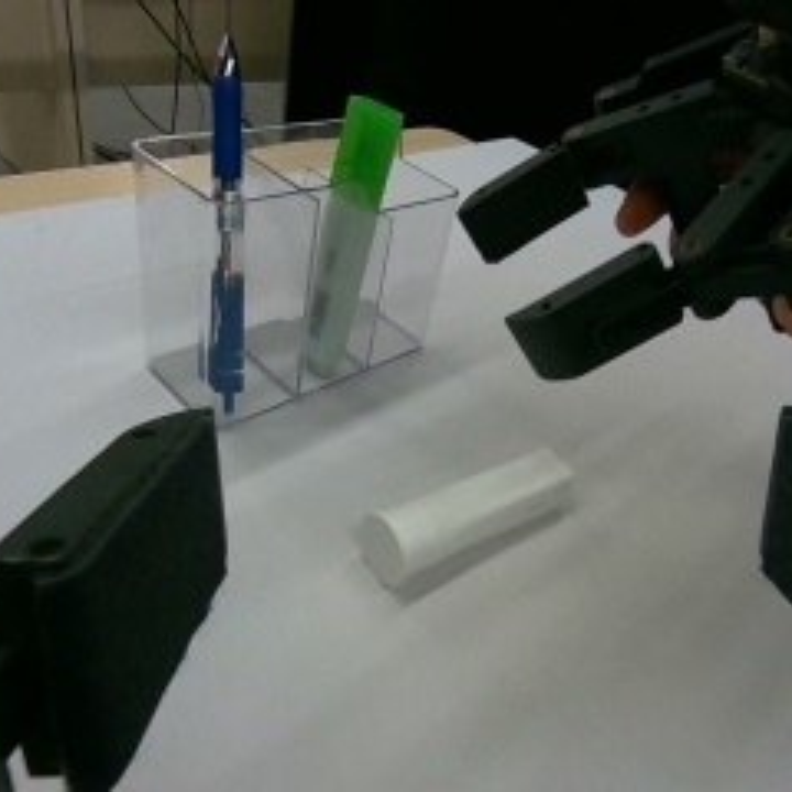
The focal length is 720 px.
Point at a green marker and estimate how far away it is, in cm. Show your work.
Position in the image: (344, 232)
Endpoints: (316, 373), (379, 99)
Size in the image = √((379 − 316)² + (373 − 99)²) = 281 px
Real size ≈ 11.7 cm
Distance from the camera = focal length × real size ÷ size in the image = 720 × 11.7 ÷ 281 = 30.0 cm
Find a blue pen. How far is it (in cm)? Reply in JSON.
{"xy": [226, 212], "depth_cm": 23.9}
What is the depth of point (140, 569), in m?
0.07
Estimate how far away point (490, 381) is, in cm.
36.5
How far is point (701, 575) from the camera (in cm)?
28.4
